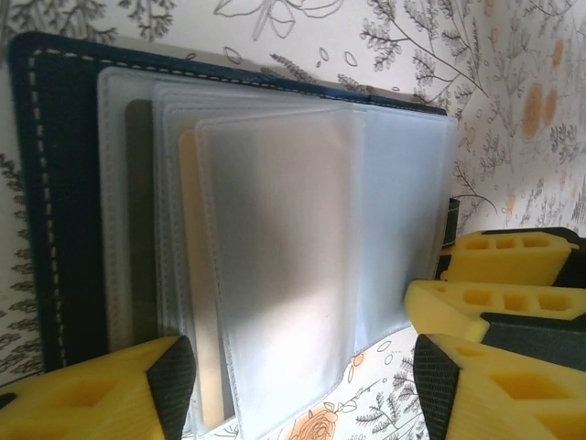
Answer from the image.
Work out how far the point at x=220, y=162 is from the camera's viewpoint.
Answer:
Approx. 8.8 cm.
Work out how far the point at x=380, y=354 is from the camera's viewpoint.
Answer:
Approx. 17.7 cm.
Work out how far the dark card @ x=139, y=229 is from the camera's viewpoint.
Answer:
Approx. 8.5 cm.
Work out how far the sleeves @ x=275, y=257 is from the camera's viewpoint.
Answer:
Approx. 10.5 cm.
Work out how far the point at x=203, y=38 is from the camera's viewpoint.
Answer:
Approx. 8.9 cm.
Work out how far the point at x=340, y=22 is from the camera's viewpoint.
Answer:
Approx. 11.8 cm.
